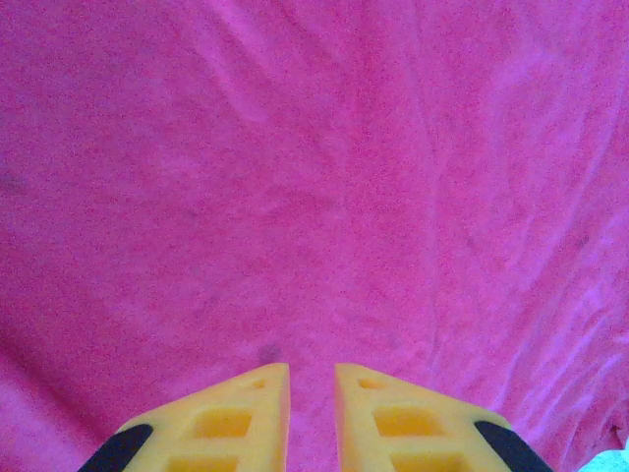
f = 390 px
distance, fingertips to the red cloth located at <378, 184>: 4.0 inches
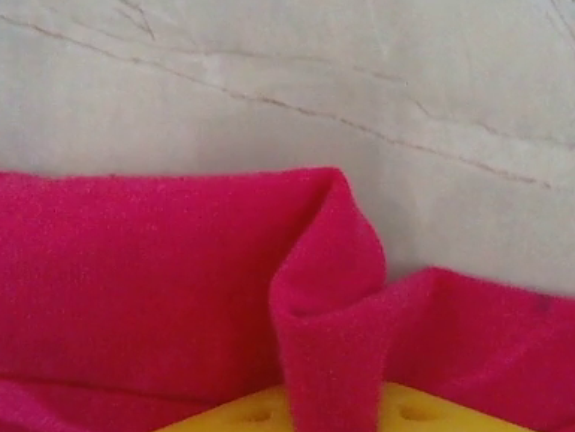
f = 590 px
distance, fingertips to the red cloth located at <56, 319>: 1.8 inches
